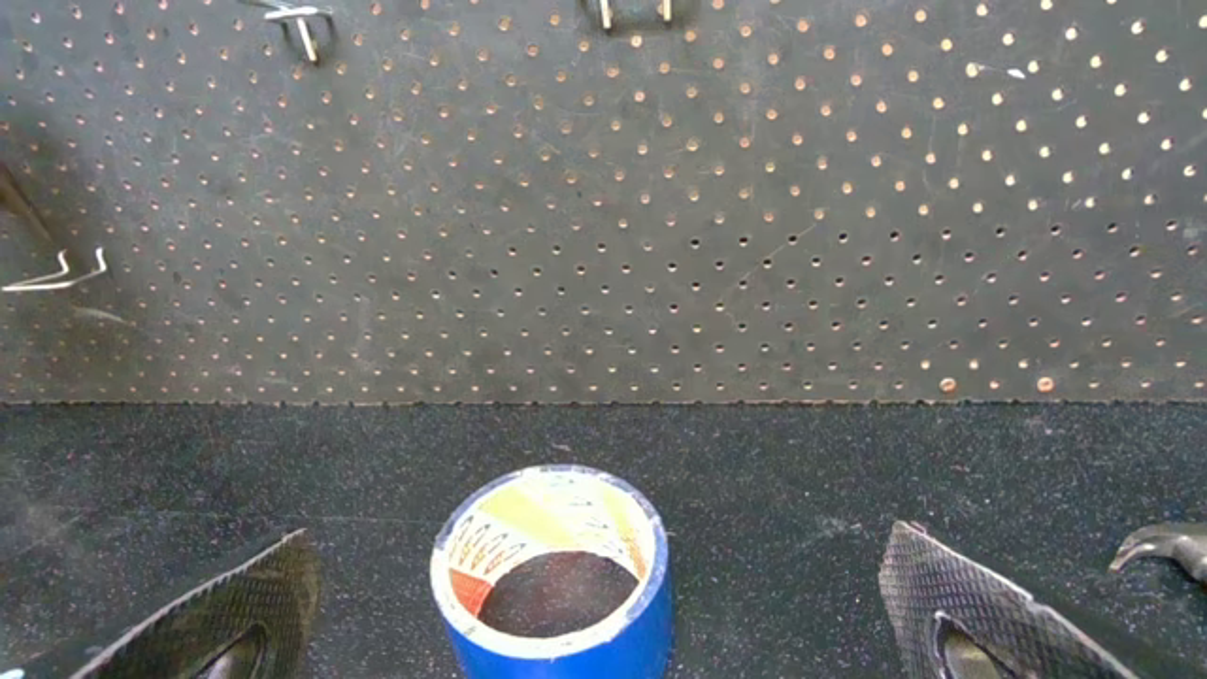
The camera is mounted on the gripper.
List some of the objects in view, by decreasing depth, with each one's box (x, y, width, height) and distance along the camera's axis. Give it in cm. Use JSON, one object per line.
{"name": "metal pegboard hook", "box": [0, 247, 107, 45], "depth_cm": 40.7}
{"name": "blue tape roll", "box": [430, 466, 241, 213], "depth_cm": 27.3}

